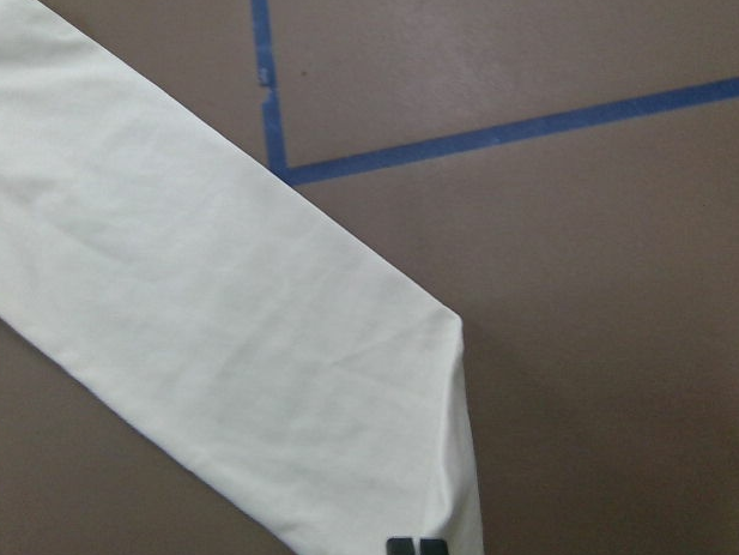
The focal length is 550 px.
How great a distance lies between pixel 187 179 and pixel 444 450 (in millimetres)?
188

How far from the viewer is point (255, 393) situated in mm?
263

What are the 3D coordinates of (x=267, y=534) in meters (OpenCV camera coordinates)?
(-0.046, 0.115, 0.250)

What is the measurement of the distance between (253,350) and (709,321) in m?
0.207

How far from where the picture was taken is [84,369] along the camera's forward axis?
27.9cm

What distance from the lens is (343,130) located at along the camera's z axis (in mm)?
286

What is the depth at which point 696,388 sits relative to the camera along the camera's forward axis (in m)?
0.236

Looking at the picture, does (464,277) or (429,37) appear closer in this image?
(464,277)

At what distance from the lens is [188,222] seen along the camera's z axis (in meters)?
0.288

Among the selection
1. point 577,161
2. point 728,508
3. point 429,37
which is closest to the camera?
point 728,508

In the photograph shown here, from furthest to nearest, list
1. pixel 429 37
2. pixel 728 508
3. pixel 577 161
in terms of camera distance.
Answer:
pixel 429 37, pixel 577 161, pixel 728 508

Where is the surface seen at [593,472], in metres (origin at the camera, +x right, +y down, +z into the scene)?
(0.095, 0.083, 0.235)

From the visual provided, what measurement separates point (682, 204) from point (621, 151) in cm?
3.7

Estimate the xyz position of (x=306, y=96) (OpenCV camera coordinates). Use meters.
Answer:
(-0.034, -0.096, 0.293)

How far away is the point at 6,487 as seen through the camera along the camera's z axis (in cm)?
27.3

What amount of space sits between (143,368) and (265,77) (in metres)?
0.165

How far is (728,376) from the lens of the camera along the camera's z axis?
0.235 metres

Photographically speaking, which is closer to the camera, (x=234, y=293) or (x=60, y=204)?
(x=234, y=293)

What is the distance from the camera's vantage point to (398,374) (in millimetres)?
256

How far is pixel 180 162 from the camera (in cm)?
29.6

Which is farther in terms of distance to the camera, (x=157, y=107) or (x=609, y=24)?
(x=157, y=107)

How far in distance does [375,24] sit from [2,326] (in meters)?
0.255

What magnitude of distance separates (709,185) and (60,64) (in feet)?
1.161
